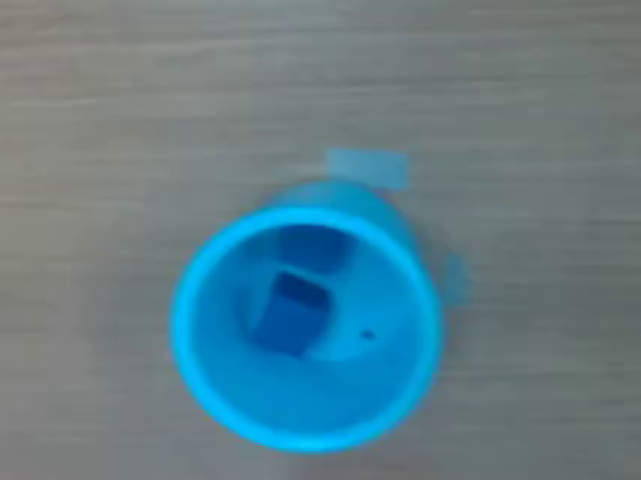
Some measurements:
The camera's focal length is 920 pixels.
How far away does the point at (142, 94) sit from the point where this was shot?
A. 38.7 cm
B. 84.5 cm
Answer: A
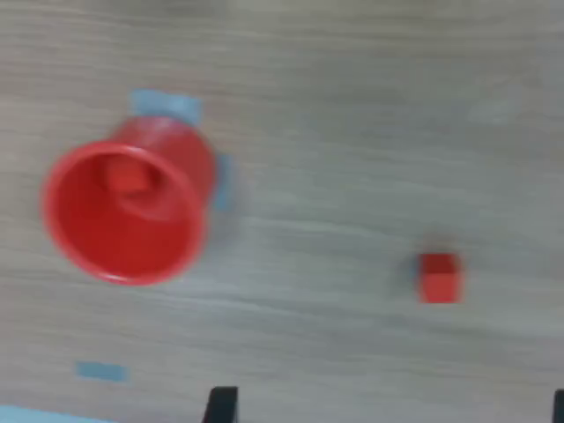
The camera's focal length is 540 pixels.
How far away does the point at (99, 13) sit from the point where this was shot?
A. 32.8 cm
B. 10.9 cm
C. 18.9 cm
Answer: A
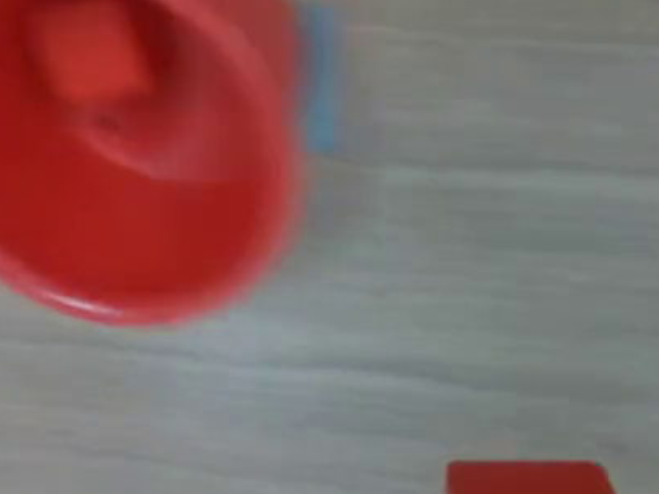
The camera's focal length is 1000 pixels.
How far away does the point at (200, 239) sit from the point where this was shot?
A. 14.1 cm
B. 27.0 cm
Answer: B
